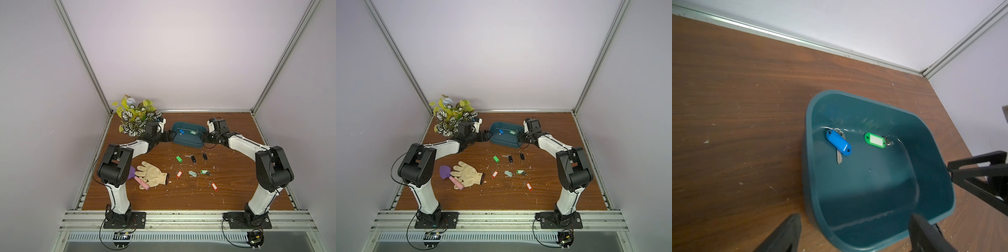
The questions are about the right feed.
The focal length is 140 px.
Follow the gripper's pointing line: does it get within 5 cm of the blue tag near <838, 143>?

Yes

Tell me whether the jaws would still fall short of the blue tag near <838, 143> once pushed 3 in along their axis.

Yes

